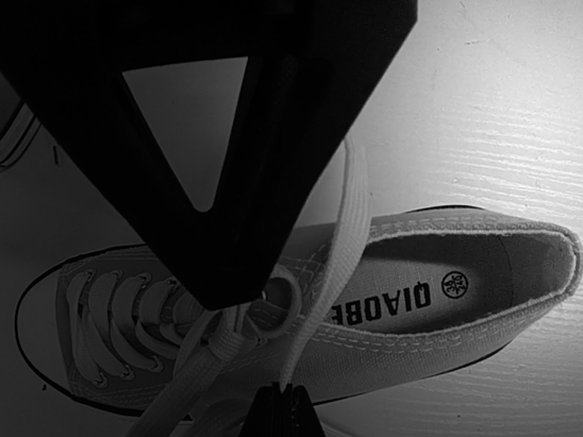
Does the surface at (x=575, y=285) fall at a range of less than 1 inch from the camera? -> No
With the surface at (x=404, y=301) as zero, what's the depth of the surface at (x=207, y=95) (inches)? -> 2.6 inches
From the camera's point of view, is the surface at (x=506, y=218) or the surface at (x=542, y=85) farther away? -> The surface at (x=542, y=85)
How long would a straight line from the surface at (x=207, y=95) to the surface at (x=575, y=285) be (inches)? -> 8.1 inches
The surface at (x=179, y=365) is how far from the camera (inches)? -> 3.9 inches
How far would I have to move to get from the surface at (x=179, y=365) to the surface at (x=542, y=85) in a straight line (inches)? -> 9.1 inches
